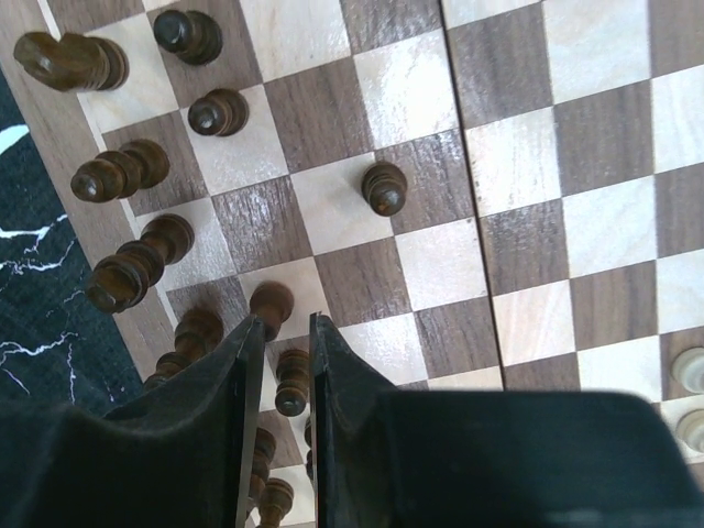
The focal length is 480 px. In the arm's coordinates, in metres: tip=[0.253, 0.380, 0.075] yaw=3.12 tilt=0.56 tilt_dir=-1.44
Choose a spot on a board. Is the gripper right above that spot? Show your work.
Board: at (547, 166)
Where the gripper would land: (294, 289)
Gap right in the picture: about 0.085 m
Gap up in the picture: about 0.047 m
Picture right, in the arm's axes = (cos(yaw), sin(yaw)) = (cos(3.12), sin(3.12)) = (-1.000, 0.022)
Picture up, in the arm's axes = (-sin(yaw), cos(yaw)) = (-0.022, -1.000)
Move = gap right * picture right + gap up * picture up = 0.085 * (-1.000, 0.022) + 0.047 * (-0.022, -1.000) = (-0.086, -0.045) m
Goal = tip + move = (0.253, 0.380) + (-0.086, -0.045) = (0.167, 0.335) m
Distance to move = sqrt((-0.086)^2 + (-0.045)^2) = 0.097 m
Lined up (within 0.02 m)? 0.097 >= 0.02, so no
